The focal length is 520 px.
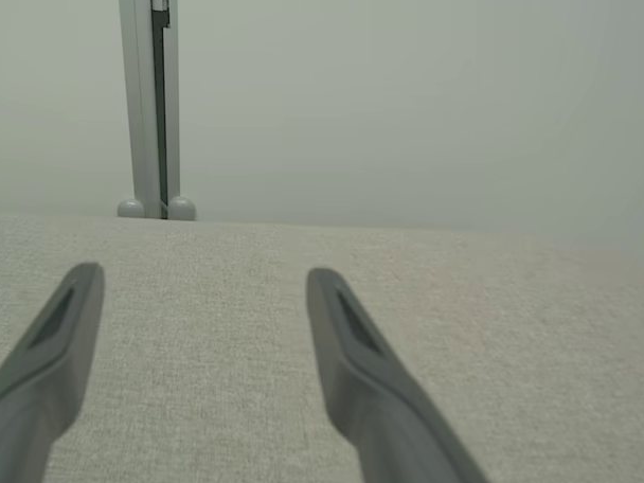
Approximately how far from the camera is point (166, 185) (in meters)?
0.705

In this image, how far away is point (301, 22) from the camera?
627mm

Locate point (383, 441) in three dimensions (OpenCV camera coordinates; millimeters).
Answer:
(8, 28, 75)

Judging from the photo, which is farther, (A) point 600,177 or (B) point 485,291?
(A) point 600,177

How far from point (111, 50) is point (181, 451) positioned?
54.4 cm

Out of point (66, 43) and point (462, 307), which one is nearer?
point (462, 307)

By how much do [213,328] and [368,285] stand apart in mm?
114

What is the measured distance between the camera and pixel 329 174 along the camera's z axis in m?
0.720

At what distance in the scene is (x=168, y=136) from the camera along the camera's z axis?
0.672 meters

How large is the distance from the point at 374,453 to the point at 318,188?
66.0 centimetres

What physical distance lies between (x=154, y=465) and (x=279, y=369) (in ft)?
0.273

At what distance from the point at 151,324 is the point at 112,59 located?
45.3cm

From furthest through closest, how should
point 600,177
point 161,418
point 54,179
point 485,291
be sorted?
point 600,177
point 54,179
point 485,291
point 161,418

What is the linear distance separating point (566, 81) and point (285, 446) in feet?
2.055

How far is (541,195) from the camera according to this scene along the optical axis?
0.762 meters

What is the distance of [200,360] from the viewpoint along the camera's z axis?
26.4 cm

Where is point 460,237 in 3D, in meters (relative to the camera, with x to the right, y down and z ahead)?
(0.107, -0.003, 0.445)

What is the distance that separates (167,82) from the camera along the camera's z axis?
2.094 feet

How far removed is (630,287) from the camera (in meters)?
0.405

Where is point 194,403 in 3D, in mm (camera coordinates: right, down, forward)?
(-60, 77, 237)

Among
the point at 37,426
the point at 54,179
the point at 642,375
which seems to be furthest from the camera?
the point at 54,179

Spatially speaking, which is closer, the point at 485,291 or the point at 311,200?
the point at 485,291

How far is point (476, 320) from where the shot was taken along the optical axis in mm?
336
